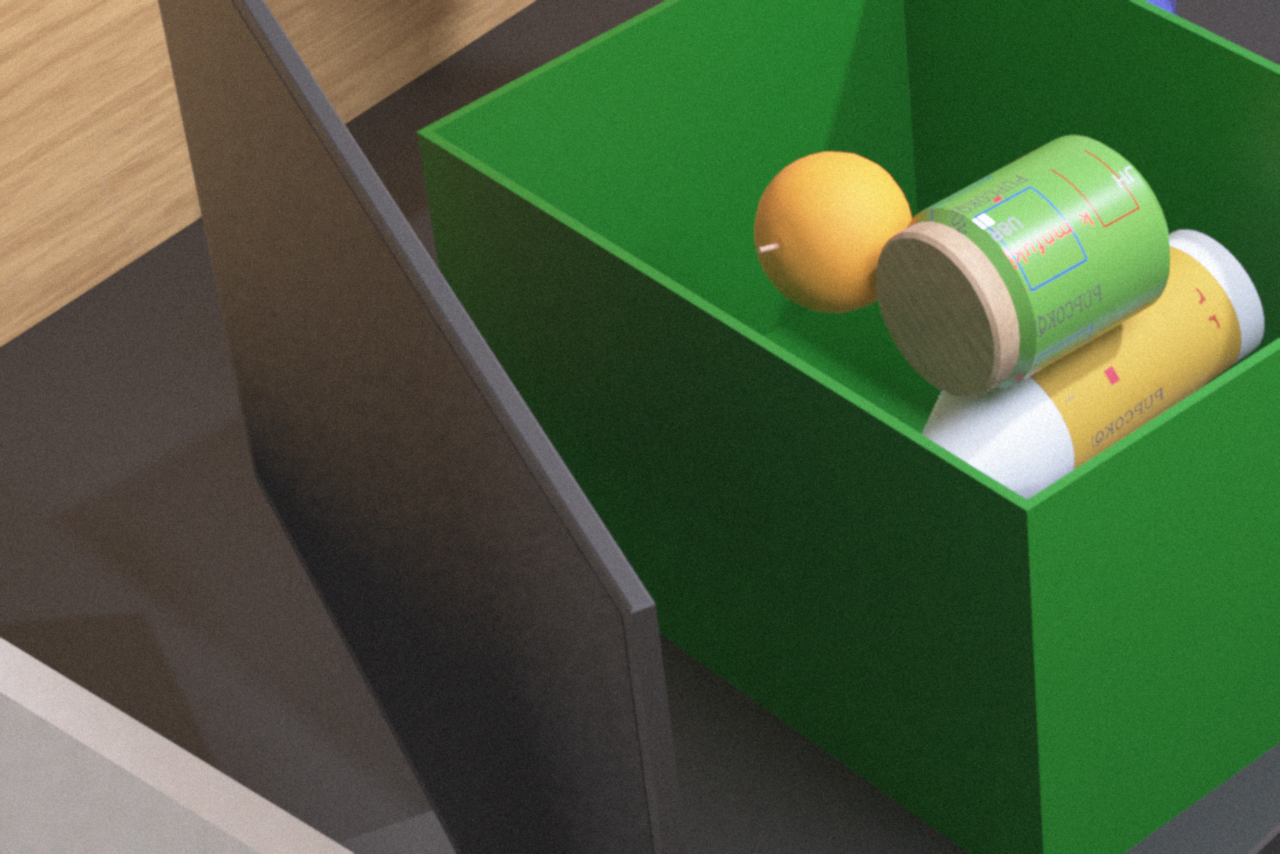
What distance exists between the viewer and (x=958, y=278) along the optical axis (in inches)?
65.82

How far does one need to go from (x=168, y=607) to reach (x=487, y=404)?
2.096 ft

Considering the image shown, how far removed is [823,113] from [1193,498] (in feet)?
1.392

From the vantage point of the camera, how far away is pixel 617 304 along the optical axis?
5.616 feet

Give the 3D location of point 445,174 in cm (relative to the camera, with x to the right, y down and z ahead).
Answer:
(-8.9, -11.6, 178.3)

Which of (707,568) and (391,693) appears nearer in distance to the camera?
(391,693)

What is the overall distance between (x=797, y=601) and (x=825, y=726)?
68 mm

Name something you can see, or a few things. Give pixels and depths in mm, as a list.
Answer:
- jar [1023,267]: 1673 mm

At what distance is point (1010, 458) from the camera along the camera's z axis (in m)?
1.732

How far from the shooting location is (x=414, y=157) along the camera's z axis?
85.39 inches

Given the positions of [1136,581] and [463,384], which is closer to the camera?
[463,384]

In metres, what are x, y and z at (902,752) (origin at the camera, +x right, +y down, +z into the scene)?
(0.115, 0.142, 1.697)

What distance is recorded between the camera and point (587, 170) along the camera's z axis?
186.2cm

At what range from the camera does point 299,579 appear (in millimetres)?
1886

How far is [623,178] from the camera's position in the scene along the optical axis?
1881mm

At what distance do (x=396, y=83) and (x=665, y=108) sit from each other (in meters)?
0.379

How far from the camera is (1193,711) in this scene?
1.670 metres

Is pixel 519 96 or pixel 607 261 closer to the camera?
pixel 607 261
